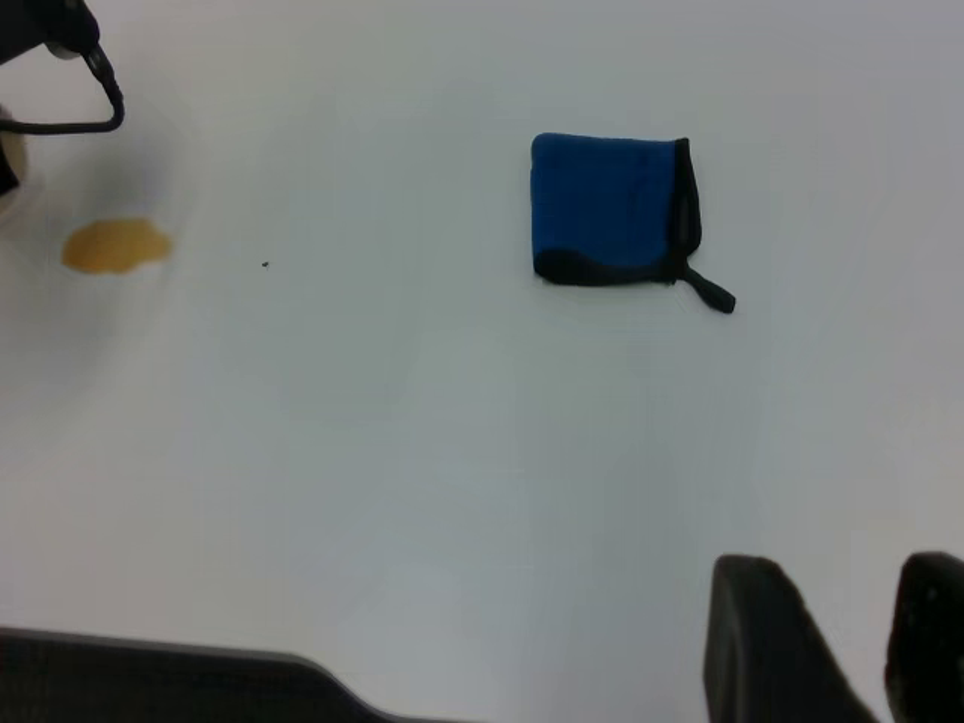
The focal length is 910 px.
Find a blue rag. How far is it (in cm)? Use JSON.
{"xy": [613, 202], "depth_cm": 60.1}
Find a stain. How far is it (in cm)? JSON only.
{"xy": [118, 244], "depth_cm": 59.6}
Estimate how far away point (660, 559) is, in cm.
48.9
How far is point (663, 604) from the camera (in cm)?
47.7
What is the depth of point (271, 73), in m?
0.681
